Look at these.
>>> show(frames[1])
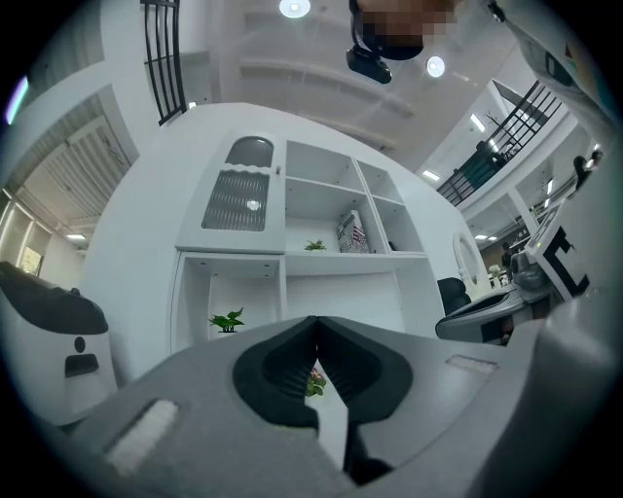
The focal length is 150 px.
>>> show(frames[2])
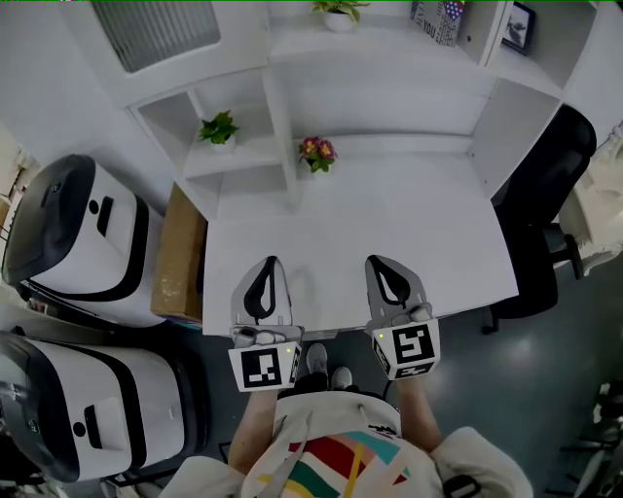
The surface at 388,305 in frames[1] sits 72.4 cm from the camera.
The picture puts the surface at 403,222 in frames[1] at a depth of 74.8 cm.
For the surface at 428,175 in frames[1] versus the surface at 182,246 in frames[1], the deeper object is the surface at 428,175 in frames[1].
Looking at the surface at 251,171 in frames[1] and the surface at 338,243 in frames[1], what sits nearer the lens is the surface at 251,171 in frames[1].
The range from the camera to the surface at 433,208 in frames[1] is 135.3 cm.
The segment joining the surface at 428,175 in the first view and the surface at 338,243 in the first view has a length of 529.0 cm.
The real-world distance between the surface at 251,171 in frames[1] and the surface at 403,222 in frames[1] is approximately 79.2 cm.
